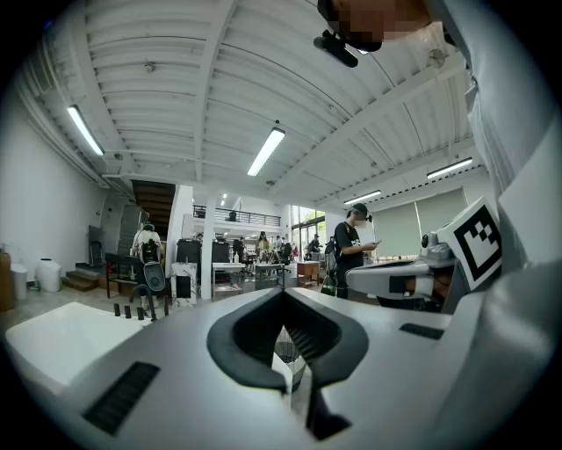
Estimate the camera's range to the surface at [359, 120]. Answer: 4.4ft
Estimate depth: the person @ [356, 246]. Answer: 4.1ft
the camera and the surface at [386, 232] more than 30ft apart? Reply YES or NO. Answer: NO
